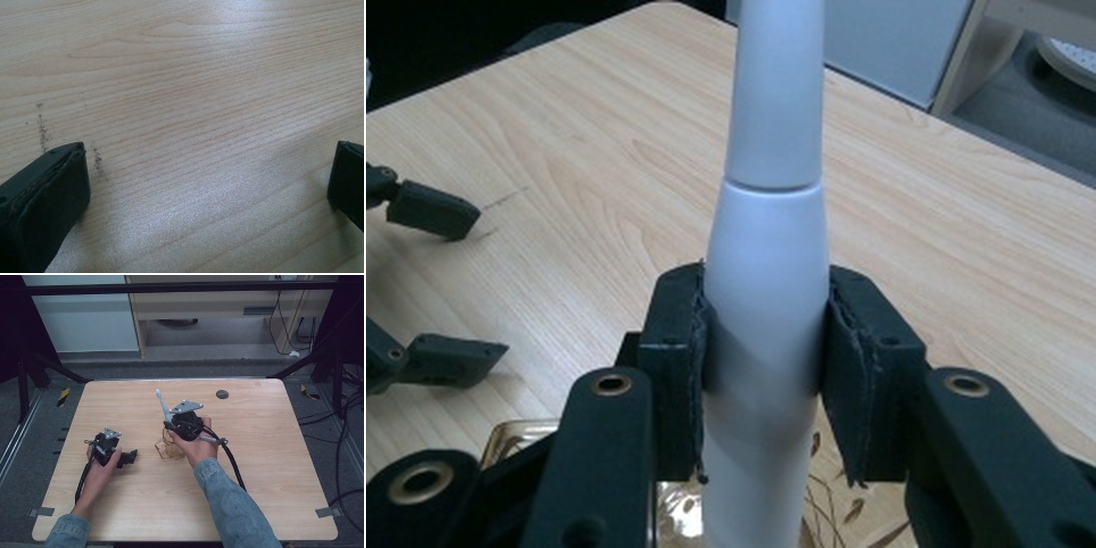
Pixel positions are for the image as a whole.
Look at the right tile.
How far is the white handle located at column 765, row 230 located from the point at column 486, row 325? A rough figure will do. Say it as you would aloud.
twenty-one centimetres

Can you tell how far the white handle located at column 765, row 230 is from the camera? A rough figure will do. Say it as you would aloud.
eight centimetres

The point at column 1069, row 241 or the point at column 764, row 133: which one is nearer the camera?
the point at column 764, row 133

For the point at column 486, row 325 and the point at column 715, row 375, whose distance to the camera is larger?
the point at column 486, row 325

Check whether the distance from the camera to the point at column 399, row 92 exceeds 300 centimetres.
no

